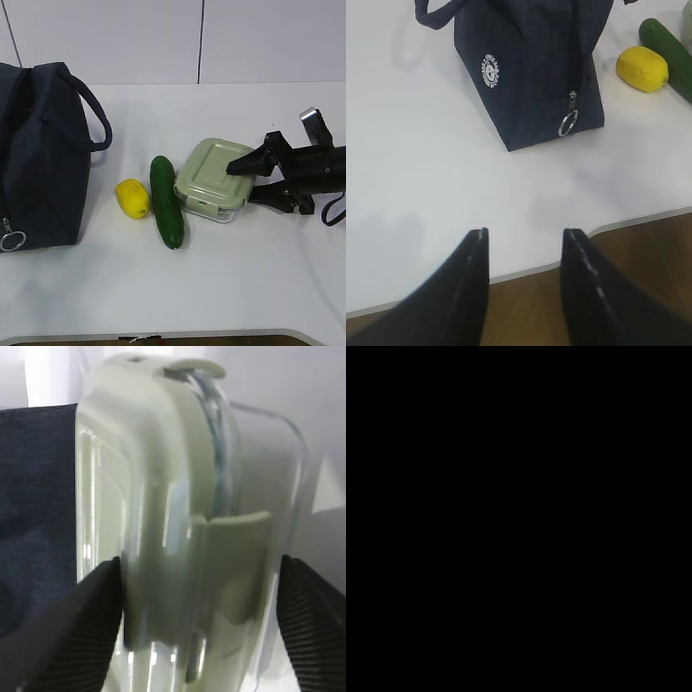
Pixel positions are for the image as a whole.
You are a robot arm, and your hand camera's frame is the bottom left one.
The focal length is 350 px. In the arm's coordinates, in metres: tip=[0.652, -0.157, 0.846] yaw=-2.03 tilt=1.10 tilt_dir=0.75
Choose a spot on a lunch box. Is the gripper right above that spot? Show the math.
Lunch box: pixel (186, 533)
Going straight down, the gripper lands at: (282, 564)
Error right in the image ≈ 0.027 m (measured parallel to the ground, though from here the point appears left of the landing spot)
Error up in the image ≈ 0.022 m
Image right, in the arm's axes = (cos(yaw), sin(yaw)) = (cos(-2.03), sin(-2.03)) = (-0.443, -0.896)
Image up, in the arm's axes = (-sin(yaw), cos(yaw)) = (0.896, -0.443)
Move = error right × image right + error up × image up = 0.027 × (-0.443, -0.896) + 0.022 × (0.896, -0.443) = (0.008, -0.034) m
New position = tip + move = (0.652, -0.157) + (0.008, -0.034) = (0.660, -0.191) m
Distance to move = √(0.008² + (-0.034)²) = 0.035 m
Lined up (within 0.02 m)? 0.035 ≥ 0.02, so no
